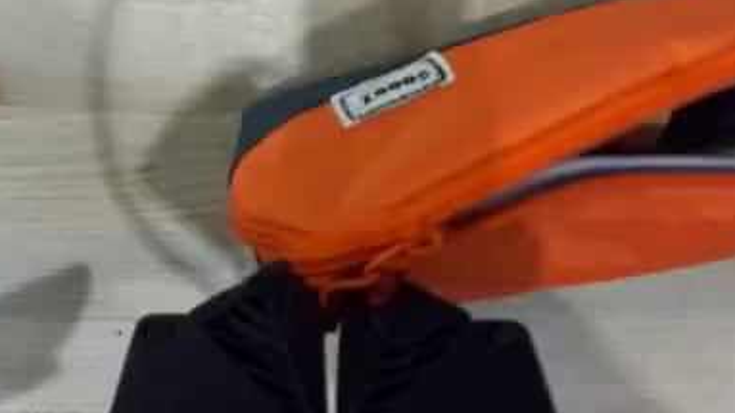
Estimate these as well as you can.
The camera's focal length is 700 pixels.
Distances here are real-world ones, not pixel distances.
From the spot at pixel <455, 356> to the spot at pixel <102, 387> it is 22.0 cm.
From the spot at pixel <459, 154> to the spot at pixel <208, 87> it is 11.9 cm.
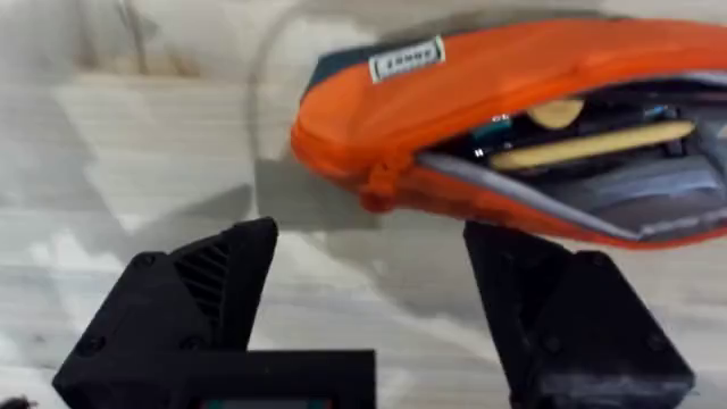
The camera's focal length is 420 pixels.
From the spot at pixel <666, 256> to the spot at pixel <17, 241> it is 45.2 cm.
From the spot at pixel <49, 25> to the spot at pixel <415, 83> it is 22.4 cm.
